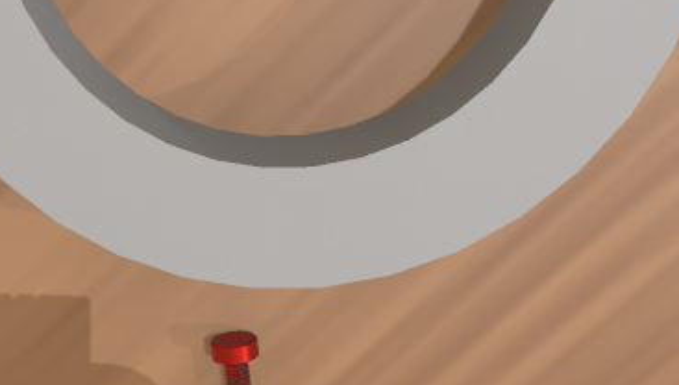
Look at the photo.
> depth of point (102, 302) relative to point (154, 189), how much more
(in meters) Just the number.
0.03
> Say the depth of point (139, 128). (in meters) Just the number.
0.17
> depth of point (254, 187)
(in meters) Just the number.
0.18
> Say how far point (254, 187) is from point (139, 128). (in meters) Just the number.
0.02
